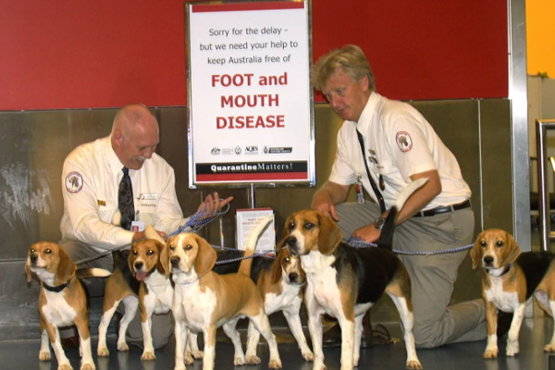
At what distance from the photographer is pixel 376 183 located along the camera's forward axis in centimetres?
478

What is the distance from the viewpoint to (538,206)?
5.68 m

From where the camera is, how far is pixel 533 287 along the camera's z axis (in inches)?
175

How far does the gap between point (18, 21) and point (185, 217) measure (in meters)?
2.02

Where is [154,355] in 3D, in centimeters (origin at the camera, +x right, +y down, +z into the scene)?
(-79, 111, 464)

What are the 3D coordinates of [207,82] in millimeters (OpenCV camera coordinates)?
(-541, -792, 5539)

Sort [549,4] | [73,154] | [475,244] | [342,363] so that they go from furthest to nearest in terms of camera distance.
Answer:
[549,4] > [73,154] > [475,244] > [342,363]

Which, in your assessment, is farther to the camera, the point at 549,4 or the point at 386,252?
the point at 549,4

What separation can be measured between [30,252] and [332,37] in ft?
9.44

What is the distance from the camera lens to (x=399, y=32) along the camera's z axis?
5699 mm

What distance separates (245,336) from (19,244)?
192cm

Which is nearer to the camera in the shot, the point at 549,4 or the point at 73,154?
the point at 73,154

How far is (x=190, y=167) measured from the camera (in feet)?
18.2

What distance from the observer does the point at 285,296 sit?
14.2 ft

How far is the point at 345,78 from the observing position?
4688mm

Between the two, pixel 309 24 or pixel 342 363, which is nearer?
pixel 342 363

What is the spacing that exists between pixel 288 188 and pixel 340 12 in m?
1.46

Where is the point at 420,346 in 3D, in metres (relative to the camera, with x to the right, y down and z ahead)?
(0.92, 1.04, 4.61)

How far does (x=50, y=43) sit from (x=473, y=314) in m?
3.77

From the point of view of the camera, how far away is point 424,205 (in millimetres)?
4355

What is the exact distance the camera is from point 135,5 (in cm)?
564

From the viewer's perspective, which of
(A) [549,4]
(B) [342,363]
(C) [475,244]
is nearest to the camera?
(B) [342,363]

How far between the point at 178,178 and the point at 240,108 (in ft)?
2.51
